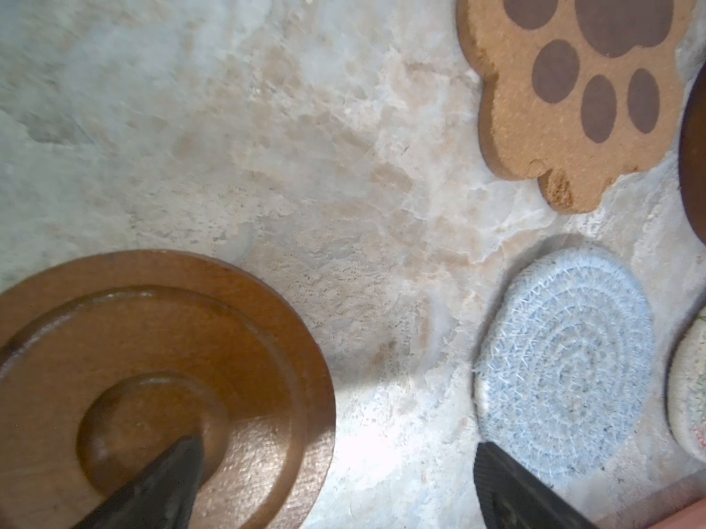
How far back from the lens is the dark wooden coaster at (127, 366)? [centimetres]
Around 8.2 cm
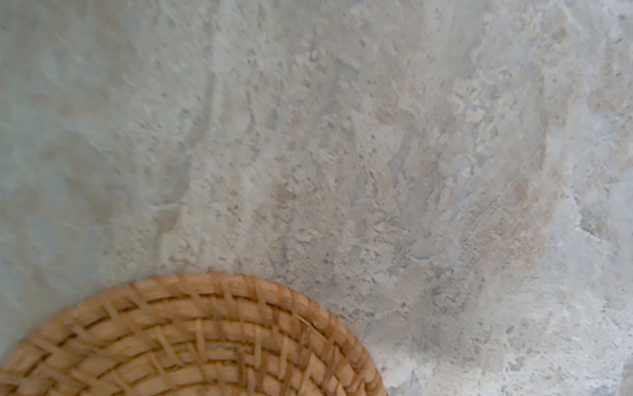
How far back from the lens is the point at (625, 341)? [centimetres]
Around 12.5 cm
